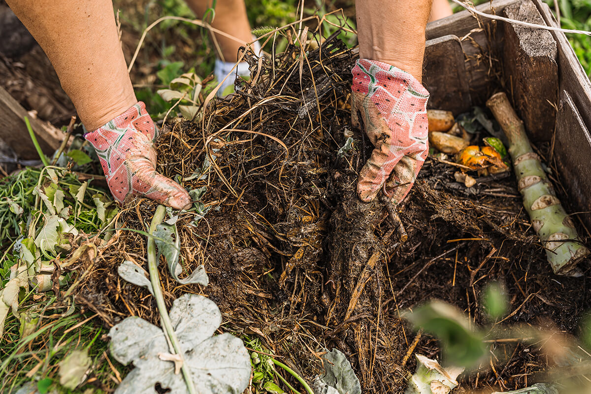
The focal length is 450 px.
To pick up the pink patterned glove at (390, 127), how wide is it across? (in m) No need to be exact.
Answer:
0.09 metres.
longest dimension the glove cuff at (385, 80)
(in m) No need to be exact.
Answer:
0.10 metres.
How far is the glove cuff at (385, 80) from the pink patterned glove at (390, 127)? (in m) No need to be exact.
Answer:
0.06 metres.
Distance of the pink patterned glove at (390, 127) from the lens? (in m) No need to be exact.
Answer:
0.58 metres.
